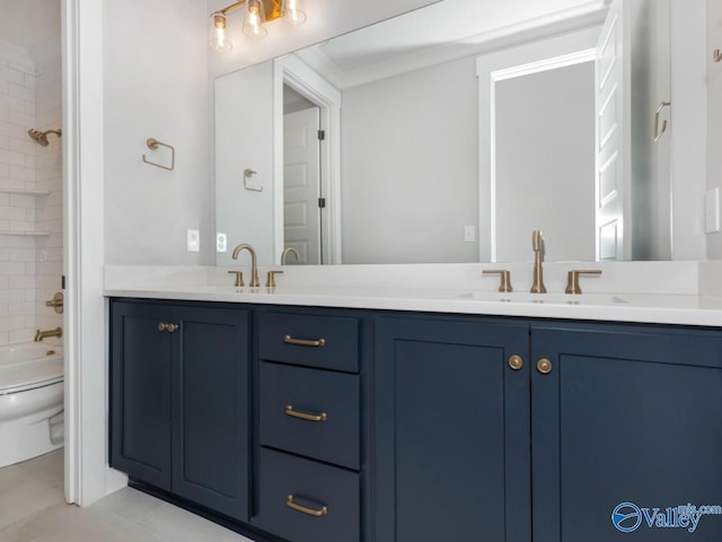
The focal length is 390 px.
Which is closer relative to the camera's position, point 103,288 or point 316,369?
point 316,369

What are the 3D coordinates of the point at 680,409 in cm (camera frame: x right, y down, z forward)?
(63, 27, 77)

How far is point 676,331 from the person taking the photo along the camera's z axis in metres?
0.78

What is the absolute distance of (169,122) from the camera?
6.53 feet

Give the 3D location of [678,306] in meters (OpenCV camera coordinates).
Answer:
(0.66, 0.07, 0.82)

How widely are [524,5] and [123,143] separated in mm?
1741

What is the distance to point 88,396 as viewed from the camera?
163 centimetres

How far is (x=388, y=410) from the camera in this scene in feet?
3.49

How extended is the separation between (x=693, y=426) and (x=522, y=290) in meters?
0.69

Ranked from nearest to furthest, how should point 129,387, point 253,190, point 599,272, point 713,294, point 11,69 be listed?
point 713,294
point 599,272
point 129,387
point 253,190
point 11,69

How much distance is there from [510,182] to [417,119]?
0.46 m

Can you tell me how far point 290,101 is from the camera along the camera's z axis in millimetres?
1913

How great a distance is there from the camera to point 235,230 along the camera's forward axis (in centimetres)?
213

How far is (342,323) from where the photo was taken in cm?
114

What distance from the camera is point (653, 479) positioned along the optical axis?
0.80m

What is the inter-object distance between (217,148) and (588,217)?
72.2 inches

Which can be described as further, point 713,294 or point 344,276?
point 344,276

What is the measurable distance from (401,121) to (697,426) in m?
1.37

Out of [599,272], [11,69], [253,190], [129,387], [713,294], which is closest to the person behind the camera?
[713,294]

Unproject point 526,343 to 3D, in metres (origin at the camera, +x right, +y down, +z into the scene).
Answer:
(0.38, 0.17, 0.91)

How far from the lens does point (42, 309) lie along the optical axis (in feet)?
9.05

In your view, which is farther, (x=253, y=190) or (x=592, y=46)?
(x=253, y=190)

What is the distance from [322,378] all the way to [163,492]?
1.07 m
